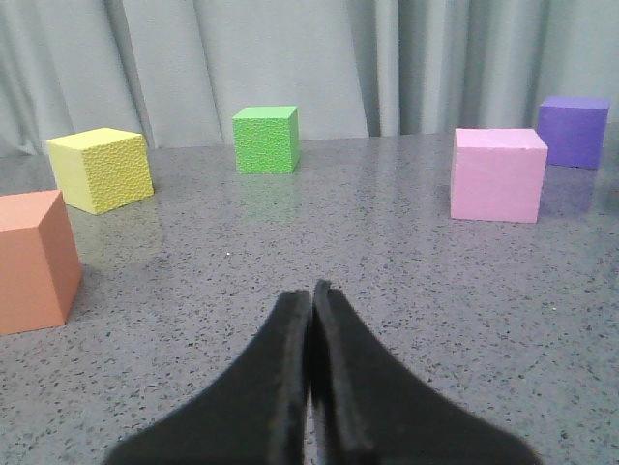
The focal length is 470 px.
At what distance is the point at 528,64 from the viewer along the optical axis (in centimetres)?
64.3

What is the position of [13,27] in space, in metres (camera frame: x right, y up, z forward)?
(-0.358, 0.221, 0.575)

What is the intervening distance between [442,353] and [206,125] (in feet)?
1.543

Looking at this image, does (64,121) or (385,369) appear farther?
(64,121)

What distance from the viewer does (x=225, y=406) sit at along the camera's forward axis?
0.220 feet

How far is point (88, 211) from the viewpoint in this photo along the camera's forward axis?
428 mm

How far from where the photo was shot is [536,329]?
0.249 metres

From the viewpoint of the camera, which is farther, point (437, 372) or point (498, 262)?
point (498, 262)

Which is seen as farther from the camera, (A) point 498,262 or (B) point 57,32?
(B) point 57,32

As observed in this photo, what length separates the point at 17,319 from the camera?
0.867ft

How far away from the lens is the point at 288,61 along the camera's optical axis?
0.600m

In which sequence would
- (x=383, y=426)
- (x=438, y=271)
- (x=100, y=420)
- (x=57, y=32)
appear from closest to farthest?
(x=383, y=426) → (x=100, y=420) → (x=438, y=271) → (x=57, y=32)

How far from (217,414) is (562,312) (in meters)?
0.250

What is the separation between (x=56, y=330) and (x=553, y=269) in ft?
0.984

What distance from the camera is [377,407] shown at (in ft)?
0.220

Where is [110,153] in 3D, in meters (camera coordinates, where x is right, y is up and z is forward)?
(-0.176, 0.051, 0.421)

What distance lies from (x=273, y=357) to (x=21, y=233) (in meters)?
0.219

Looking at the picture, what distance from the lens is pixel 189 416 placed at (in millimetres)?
64

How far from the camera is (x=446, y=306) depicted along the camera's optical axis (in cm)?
27.2

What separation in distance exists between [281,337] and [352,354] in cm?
1.5

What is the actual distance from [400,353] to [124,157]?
1.024ft

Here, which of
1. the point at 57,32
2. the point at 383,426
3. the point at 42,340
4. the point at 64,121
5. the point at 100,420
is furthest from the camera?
the point at 64,121

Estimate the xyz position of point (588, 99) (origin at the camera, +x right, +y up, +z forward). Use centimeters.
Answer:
(28.8, 11.5, 49.5)
